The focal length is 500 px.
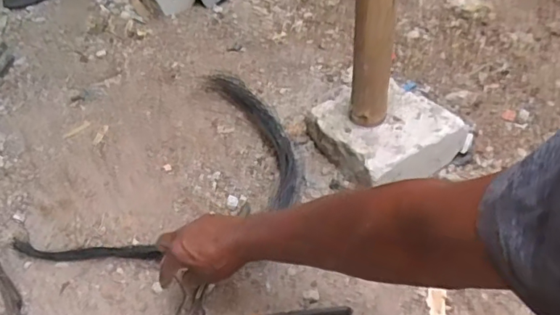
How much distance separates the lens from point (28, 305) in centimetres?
69.1

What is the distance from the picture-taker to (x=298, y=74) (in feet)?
3.328

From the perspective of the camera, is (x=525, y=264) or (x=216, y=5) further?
(x=216, y=5)

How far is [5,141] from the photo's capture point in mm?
929

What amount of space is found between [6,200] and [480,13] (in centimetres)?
108.3

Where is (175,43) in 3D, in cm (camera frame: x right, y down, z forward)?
(-24.2, -26.5, 115.1)

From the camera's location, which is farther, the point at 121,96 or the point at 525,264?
the point at 121,96

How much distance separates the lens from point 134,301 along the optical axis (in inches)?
26.35

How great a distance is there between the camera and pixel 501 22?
3.759ft

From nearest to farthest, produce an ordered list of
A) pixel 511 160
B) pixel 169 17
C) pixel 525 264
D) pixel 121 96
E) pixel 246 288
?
pixel 525 264 < pixel 246 288 < pixel 511 160 < pixel 121 96 < pixel 169 17

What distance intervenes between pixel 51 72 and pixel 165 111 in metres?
0.316

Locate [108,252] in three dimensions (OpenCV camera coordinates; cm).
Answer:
(-24.3, 13.4, 70.2)

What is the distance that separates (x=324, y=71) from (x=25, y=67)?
2.150 ft

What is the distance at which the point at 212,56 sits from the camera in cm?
109.6

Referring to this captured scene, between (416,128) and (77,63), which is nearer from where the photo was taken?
(416,128)

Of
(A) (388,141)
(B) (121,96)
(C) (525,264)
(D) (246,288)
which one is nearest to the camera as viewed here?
(C) (525,264)

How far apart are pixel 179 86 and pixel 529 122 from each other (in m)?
0.670

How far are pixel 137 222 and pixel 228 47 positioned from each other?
19.45 inches

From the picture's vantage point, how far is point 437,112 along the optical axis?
78.2 centimetres

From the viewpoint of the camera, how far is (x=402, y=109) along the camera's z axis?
80.0 cm

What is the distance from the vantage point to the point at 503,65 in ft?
3.287

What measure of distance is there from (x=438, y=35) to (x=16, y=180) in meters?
0.910

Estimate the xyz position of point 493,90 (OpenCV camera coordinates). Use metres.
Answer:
(0.410, -0.129, 0.950)
